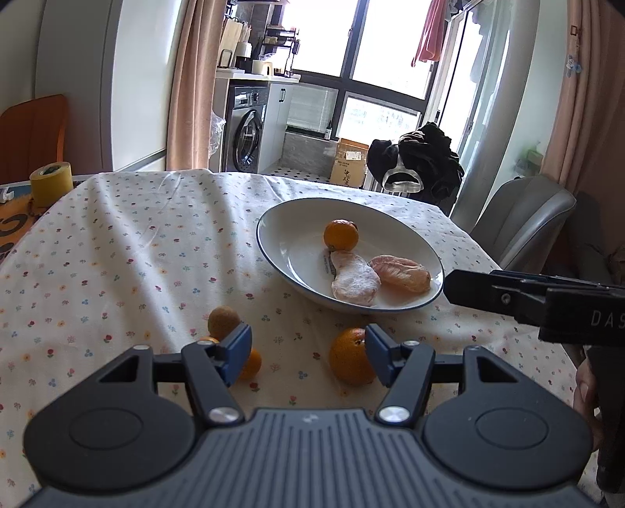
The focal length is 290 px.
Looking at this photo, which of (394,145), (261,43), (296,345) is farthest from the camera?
(261,43)

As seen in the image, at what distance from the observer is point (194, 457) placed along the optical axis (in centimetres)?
4.4

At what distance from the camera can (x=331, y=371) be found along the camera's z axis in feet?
0.696

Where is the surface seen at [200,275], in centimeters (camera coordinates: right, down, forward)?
(-10.7, 1.5, 27.1)

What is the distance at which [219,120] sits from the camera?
1.288 metres

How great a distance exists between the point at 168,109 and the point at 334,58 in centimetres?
203.7

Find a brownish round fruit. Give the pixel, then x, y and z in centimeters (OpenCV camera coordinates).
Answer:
[224, 321], at (-6.4, 4.6, 20.8)

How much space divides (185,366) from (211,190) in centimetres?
38.0

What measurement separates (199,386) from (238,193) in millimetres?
394

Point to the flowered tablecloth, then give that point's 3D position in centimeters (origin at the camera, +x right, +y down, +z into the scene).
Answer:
[137,242], at (-18.9, -1.9, 27.8)

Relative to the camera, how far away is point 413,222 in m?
0.474

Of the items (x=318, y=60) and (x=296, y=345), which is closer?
(x=296, y=345)

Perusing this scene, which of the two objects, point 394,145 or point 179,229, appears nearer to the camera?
point 179,229

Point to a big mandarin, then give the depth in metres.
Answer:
[350, 362], 0.192 metres

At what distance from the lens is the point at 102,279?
0.231m

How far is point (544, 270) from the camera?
1.024 m

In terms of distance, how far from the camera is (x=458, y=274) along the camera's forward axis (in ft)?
0.469

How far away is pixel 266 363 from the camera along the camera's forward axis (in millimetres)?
208

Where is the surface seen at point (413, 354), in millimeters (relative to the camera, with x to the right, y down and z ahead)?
(35, 31, 88)

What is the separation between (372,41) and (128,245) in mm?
2785
